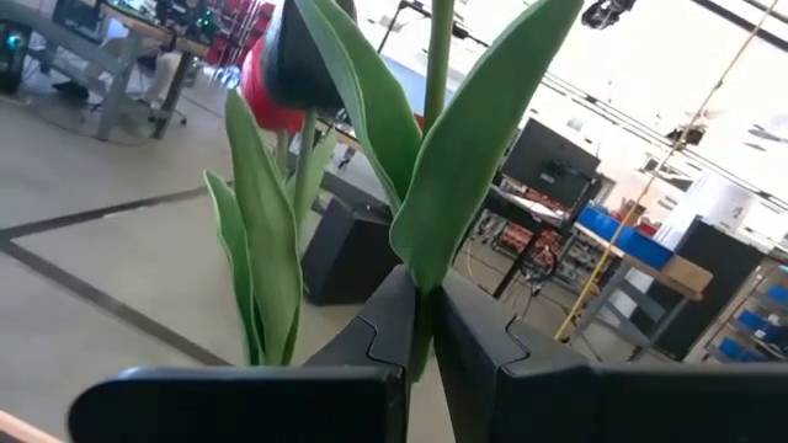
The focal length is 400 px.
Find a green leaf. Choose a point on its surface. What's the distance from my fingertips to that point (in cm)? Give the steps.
Where the fingertips would meet: at (431, 285), depth: about 10.9 cm
Green leaf: at (367, 86), depth: about 9.8 cm
Forward = object depth - fingertip depth = 9.8 - 10.9 = -1.1 cm
Right of the fingertips: about -1.7 cm
Down from the fingertips: about -5.1 cm
Distance = sqrt(forward^2 + right^2 + down^2) = sqrt((-1.1)^2 + (-1.7)^2 + (-5.1)^2) = 5.5 cm
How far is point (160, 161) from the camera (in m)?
2.804
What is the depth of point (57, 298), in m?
1.387
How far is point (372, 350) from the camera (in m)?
0.062
